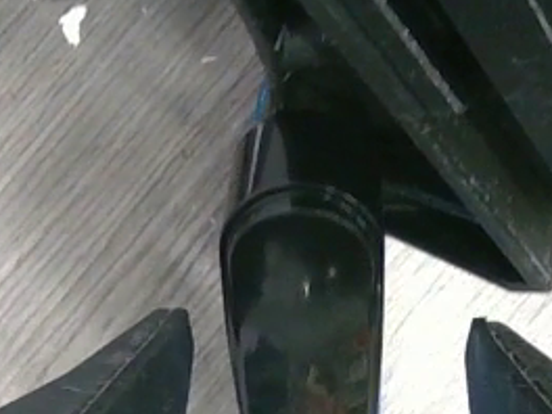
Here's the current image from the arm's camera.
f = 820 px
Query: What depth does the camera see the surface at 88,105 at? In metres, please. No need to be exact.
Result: 0.23
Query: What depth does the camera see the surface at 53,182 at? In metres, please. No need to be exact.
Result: 0.23
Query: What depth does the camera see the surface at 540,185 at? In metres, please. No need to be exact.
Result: 0.13
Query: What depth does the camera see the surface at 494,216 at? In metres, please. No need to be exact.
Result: 0.13
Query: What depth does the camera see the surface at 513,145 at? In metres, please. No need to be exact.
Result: 0.12
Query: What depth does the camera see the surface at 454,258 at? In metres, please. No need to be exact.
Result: 0.16
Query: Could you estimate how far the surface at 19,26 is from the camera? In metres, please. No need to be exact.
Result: 0.23
